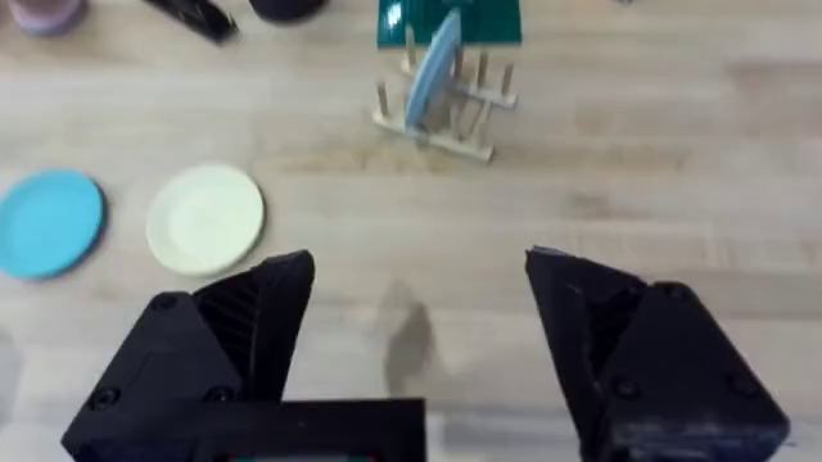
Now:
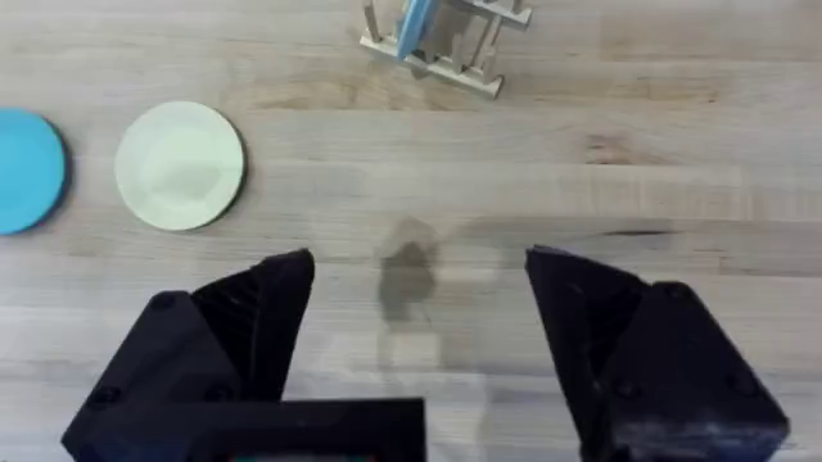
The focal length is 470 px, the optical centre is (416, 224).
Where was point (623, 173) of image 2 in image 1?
[605, 227]
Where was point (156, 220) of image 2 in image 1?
[178, 265]
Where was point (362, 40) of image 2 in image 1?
[374, 117]
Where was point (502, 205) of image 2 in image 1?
[497, 255]
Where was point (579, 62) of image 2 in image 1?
[559, 136]
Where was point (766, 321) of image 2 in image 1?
[755, 365]
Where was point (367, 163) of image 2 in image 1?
[375, 217]
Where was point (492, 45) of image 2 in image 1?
[486, 120]
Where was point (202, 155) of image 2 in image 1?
[227, 209]
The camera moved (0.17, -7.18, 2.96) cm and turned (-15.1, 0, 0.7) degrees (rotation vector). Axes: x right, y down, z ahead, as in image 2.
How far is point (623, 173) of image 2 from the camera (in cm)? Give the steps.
In image 1: (605, 227)
Lens distortion: small
Without the rotation = (605, 227) rotated by (15.1, 0, -0.7) degrees = (611, 98)
Disparity in y = 98 − 173 = -75 px
Pixels from centre = 98 − 224 = -126 px
Depth = (focal length × move down − pixels from centre × move ahead) ÷ disparity = (470 × (-7.18) − (-126) × 2.96) ÷ (-75) = (-3374.6 − (-372.96)) ÷ (-75) = -3001.64 ÷ (-75) = 40.0 cm
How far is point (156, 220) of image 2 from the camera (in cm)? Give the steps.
In image 1: (178, 265)
Lens distortion: small
Without the rotation = (178, 265) rotated by (15.1, 0, -0.7) degrees = (175, 143)
Disparity in y = 143 − 220 = -77 px
Pixels from centre = 143 − 224 = -81 px
Depth = (focal length × move down − pixels from centre × move ahead) ÷ disparity = (470 × (-7.18) − (-81) × 2.96) ÷ (-77) = (-3374.6 − (-239.76)) ÷ (-77) = -3134.84 ÷ (-77) = 40.7 cm
